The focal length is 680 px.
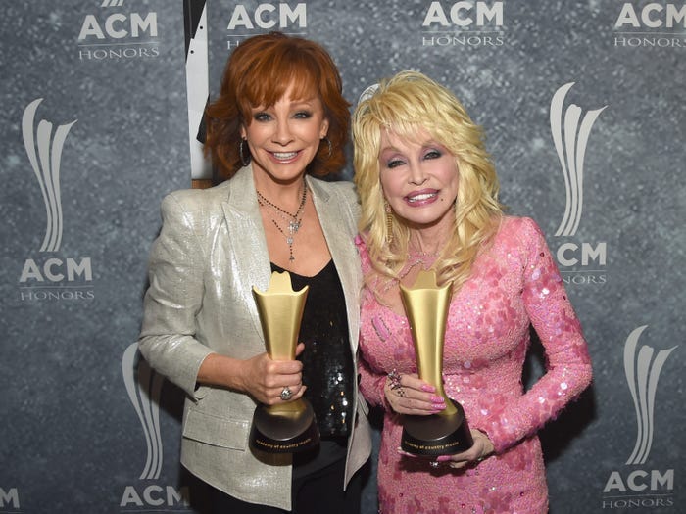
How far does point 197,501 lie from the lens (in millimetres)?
2473

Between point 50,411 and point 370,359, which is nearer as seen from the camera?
point 370,359

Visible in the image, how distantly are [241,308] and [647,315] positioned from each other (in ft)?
4.96

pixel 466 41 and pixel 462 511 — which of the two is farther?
pixel 466 41

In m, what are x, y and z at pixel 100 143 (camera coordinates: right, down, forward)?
(-0.80, -0.38, 2.26)

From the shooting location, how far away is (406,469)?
65.3 inches

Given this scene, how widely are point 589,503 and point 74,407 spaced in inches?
73.8

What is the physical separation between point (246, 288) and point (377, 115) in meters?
0.51

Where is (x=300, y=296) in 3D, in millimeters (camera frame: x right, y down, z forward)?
(-87, 80, 1400)

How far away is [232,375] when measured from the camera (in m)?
1.53

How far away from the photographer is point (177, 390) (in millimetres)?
2412

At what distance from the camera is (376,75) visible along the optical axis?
2215 mm

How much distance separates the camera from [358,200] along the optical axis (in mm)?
1898

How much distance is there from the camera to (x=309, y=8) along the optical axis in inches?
86.1

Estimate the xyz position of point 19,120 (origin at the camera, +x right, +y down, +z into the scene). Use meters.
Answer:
(-1.07, -0.45, 2.26)

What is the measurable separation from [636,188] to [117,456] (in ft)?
6.66

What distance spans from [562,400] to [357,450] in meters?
0.51

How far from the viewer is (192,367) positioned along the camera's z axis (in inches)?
61.6

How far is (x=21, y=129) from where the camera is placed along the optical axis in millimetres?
2260

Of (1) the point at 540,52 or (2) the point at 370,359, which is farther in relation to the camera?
(1) the point at 540,52

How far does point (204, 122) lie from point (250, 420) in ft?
3.52
